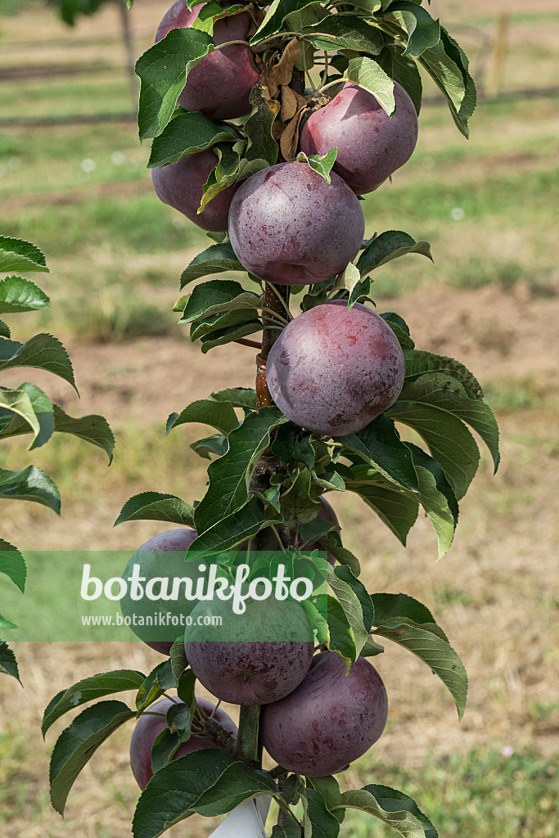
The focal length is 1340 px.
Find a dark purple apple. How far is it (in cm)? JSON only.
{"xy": [294, 225], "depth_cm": 77.6}
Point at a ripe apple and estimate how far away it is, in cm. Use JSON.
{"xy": [335, 369], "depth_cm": 77.3}
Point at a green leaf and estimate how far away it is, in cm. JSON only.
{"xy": [236, 468], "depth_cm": 79.5}
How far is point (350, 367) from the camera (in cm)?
77.2
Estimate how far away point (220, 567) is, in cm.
86.3
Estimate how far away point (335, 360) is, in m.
0.772
